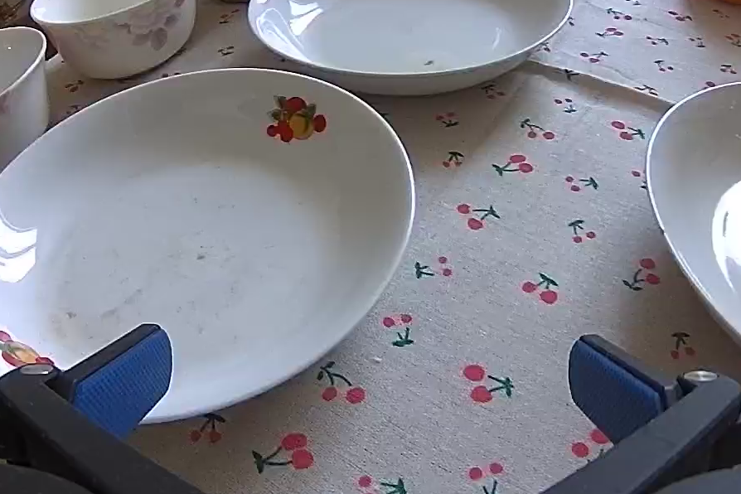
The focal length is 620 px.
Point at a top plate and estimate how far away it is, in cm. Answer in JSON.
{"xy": [385, 13], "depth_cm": 38.4}
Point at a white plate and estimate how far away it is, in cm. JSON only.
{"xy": [165, 208], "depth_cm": 25.7}
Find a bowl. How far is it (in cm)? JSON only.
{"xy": [113, 17], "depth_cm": 30.3}
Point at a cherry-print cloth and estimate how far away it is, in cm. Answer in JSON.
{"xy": [538, 245], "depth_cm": 23.5}
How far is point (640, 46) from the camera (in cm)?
34.4
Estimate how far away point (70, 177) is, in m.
0.259
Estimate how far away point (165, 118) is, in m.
0.282
